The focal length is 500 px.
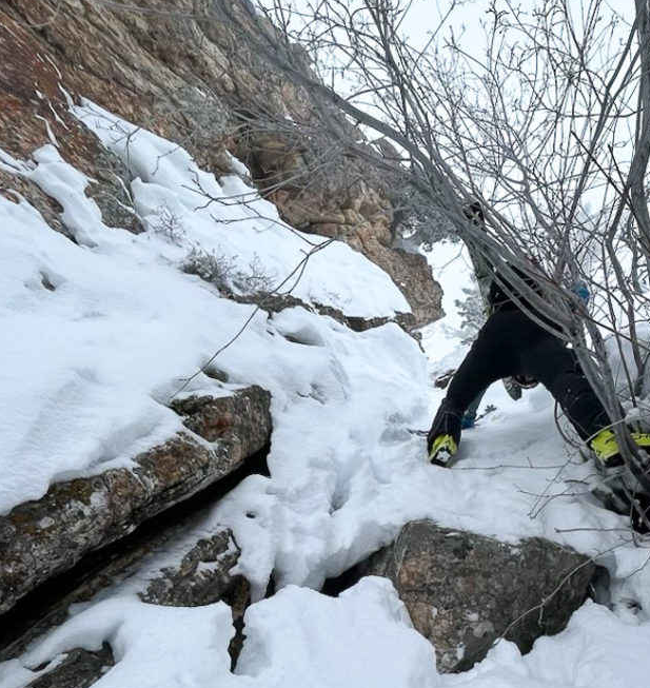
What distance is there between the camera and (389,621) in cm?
190

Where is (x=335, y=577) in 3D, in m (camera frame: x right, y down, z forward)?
(0.05, 1.19, 2.42)

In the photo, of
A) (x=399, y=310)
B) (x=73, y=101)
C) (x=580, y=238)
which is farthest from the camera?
(x=399, y=310)

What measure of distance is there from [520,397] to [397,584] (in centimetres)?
277

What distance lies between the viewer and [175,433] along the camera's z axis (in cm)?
234

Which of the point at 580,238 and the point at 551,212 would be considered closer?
the point at 551,212

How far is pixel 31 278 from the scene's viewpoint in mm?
2950

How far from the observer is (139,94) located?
7.33 meters

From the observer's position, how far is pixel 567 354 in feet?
8.61

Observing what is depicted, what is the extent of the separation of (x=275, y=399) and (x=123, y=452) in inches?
51.0

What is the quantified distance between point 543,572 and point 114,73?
7.66 meters

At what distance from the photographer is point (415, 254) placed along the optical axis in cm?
1182

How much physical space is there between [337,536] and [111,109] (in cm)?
608

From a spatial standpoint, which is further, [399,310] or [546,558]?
[399,310]

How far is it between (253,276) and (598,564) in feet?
13.1

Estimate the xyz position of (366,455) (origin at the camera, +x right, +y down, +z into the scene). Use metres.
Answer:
(0.27, 0.73, 3.17)

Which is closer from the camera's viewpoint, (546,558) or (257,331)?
(546,558)

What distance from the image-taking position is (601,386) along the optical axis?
6.80ft

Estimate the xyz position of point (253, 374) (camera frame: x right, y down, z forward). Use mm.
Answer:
(-446, 214, 3276)

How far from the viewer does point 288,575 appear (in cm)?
223

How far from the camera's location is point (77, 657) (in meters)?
1.63

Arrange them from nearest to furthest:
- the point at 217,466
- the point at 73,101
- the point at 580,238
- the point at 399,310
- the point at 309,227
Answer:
the point at 217,466 < the point at 580,238 < the point at 73,101 < the point at 399,310 < the point at 309,227

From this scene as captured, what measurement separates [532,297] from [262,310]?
2.91 m
